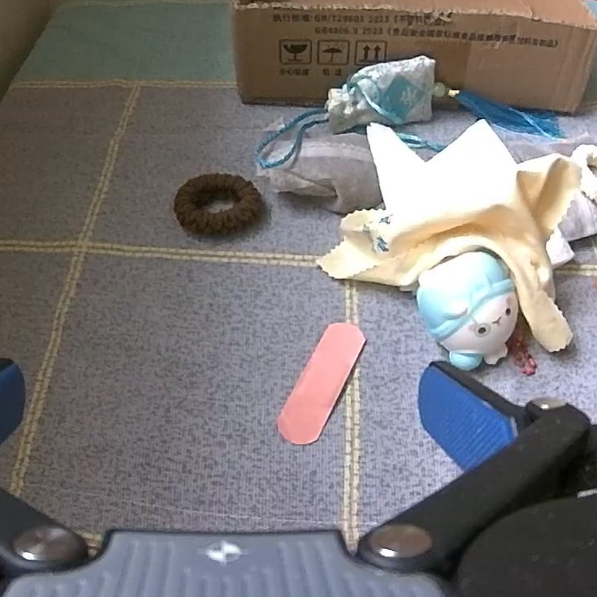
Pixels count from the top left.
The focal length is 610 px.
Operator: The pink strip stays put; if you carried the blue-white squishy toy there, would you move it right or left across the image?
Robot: left
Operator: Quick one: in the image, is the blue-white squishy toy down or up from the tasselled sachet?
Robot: down
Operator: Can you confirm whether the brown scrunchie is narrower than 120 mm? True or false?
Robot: true
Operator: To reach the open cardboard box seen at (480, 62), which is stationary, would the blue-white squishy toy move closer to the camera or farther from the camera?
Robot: farther
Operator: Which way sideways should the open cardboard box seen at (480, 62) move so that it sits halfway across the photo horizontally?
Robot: left
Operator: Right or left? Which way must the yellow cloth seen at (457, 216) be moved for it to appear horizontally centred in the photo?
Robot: left
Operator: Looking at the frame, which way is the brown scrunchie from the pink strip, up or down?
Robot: up
